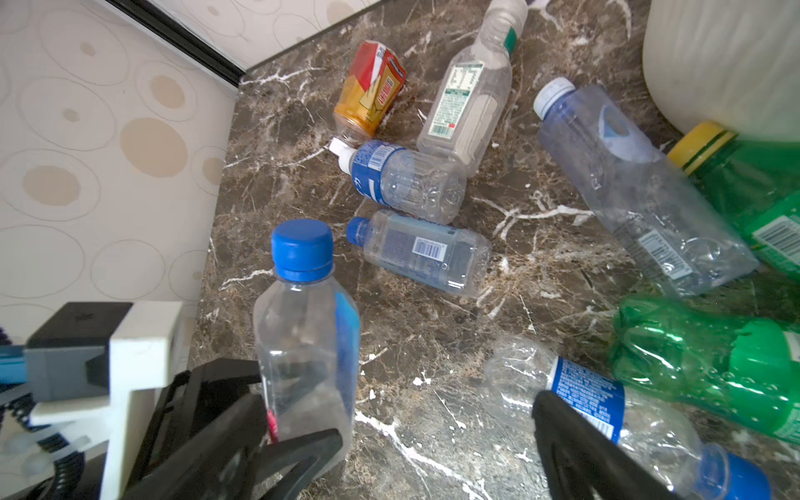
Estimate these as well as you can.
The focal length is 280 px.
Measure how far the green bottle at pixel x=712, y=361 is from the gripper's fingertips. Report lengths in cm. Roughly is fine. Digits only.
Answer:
19
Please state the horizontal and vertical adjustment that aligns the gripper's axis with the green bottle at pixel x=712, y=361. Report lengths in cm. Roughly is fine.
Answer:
right: 18, down: 4
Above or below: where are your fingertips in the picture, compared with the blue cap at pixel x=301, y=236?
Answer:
below
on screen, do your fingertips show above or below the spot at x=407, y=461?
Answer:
above
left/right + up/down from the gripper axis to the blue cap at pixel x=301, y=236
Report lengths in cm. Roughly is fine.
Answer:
left: 5, up: 3
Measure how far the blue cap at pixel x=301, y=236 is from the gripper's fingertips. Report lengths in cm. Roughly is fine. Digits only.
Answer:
8
